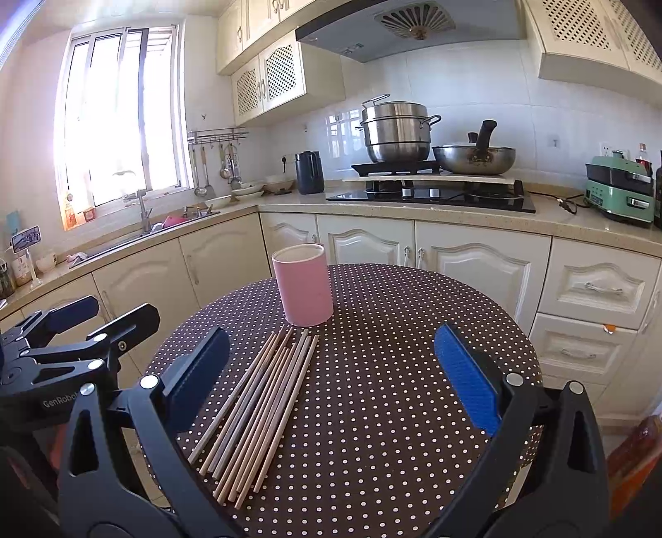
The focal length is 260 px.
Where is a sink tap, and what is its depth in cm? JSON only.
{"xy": [139, 193], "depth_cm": 108.0}
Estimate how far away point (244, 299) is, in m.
0.50
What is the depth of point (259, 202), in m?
1.32
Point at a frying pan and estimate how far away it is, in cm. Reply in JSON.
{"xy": [474, 159], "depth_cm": 66.8}
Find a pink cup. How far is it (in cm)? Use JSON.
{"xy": [300, 266], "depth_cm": 35.6}
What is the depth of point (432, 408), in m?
0.21
